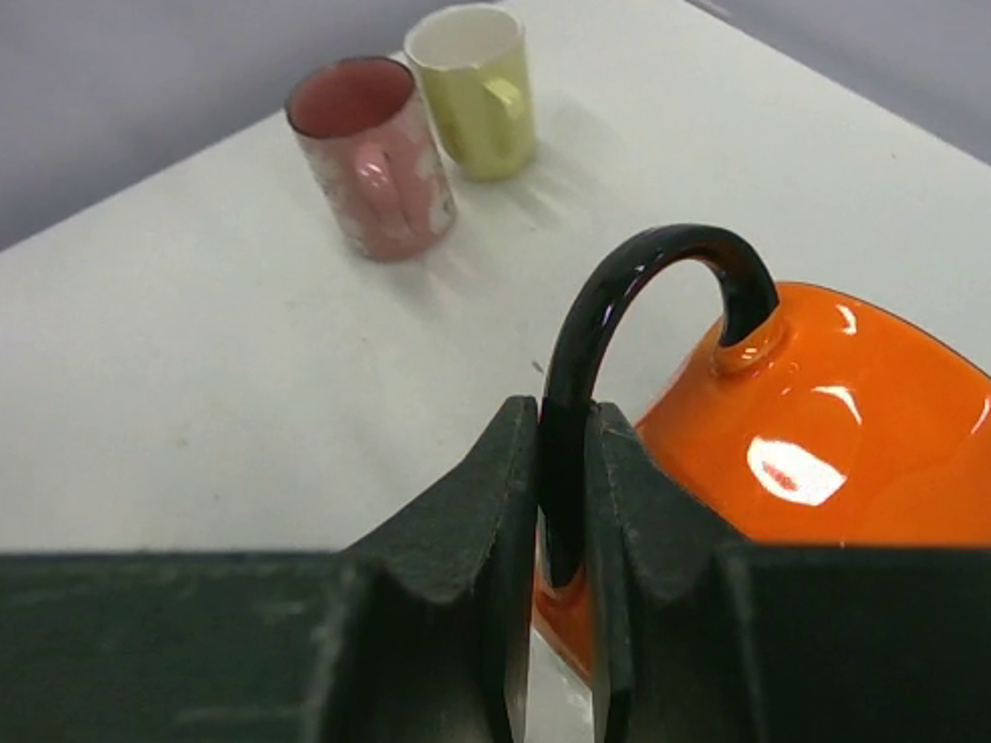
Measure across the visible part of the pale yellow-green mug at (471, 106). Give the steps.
Actual span ≈ 12.5 cm
Opposite edges: (461, 7), (479, 179)
Span in the image = √((479 - 461)² + (179 - 7)²) = 173 px
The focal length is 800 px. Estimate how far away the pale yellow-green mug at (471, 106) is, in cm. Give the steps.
Depth = focal length × actual span / span in the image = 800 × 12.5 / 173 = 57.8 cm
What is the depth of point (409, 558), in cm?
7.6
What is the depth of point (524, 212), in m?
0.598
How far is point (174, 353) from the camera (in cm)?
55.1
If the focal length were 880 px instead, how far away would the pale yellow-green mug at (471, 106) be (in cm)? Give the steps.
Depth = focal length × actual span / span in the image = 880 × 12.5 / 173 = 63.6 cm
